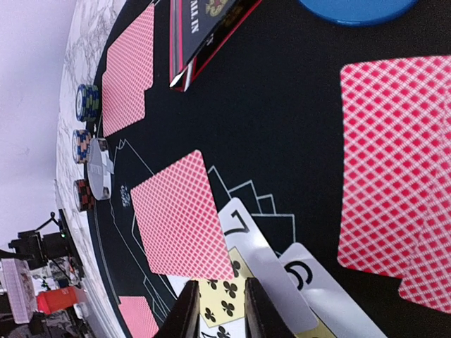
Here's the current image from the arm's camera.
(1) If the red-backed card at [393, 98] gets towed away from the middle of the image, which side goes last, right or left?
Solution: left
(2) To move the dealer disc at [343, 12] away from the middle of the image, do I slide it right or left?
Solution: right
